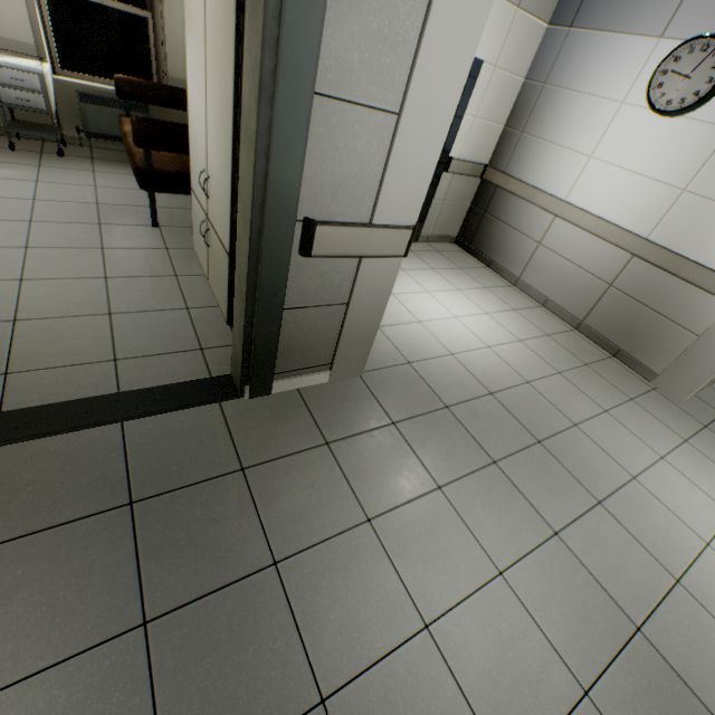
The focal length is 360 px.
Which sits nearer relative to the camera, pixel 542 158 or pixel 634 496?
pixel 634 496

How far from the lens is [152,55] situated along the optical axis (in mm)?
4691

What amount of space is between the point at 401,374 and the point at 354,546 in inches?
54.5

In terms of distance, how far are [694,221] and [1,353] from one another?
5.41 m

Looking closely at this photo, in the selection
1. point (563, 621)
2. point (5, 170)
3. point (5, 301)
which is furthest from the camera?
point (5, 170)

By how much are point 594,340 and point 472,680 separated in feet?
12.6

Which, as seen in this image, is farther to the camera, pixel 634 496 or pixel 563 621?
pixel 634 496

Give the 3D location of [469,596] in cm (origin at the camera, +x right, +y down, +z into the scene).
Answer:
(53, 112, 168)

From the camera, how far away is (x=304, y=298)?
197cm

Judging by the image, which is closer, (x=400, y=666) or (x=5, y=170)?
(x=400, y=666)

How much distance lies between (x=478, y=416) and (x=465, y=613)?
4.39 feet

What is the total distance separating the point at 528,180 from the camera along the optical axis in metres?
4.51

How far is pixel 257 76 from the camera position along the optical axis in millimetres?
1250

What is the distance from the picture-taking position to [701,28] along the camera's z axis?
3064 millimetres

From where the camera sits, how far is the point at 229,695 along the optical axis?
124 centimetres

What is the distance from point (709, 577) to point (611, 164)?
147 inches

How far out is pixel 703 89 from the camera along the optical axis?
306 cm

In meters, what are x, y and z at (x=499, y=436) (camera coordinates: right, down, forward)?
(1.02, 0.56, 2.56)

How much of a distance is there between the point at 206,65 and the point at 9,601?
269 centimetres

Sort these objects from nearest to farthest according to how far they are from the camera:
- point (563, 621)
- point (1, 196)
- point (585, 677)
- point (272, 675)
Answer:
point (272, 675) < point (585, 677) < point (563, 621) < point (1, 196)

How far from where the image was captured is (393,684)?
1368 mm

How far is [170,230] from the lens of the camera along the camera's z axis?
3.66 metres

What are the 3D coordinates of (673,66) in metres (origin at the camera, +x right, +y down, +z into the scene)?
(2.82, -2.60, 3.20)
